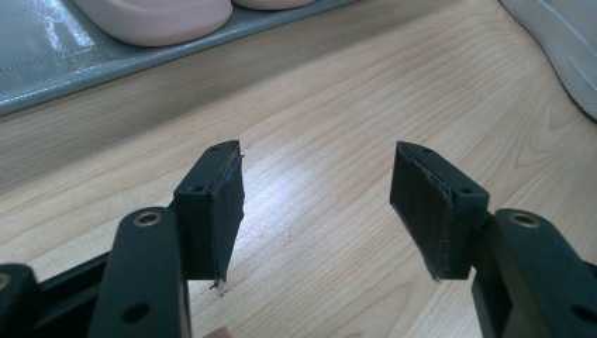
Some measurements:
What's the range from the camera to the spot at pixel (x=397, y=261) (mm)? The distance from the camera to the spot at pixel (x=397, y=261) is 172 millimeters.
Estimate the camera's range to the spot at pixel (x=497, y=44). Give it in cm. The spot at pixel (x=497, y=44) appears at a camera distance of 31.2 centimeters.
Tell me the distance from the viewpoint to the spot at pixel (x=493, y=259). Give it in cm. In camera coordinates, the spot at pixel (x=493, y=259) has a depth of 7.0 centimeters.
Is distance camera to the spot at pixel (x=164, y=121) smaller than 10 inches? yes
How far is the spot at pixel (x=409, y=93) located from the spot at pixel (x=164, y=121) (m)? The estimated distance from the spot at pixel (x=164, y=121) to the spot at pixel (x=409, y=93) is 0.182 meters.
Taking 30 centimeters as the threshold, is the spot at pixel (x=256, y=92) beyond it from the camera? no
